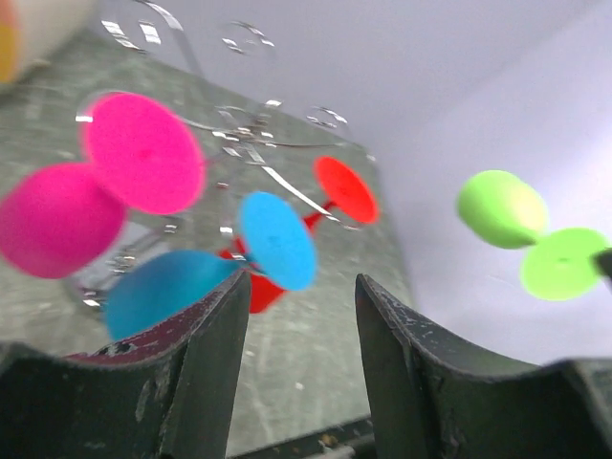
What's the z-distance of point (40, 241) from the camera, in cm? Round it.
The camera is 26 centimeters from point (40, 241).
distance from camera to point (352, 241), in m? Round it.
Maybe 0.88 meters.
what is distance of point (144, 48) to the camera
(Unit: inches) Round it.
It's roughly 28 inches from the lens.
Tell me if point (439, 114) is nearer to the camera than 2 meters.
Yep.
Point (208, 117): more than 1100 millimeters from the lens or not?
Nope.
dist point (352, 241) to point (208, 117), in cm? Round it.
Around 42 centimeters, point to point.
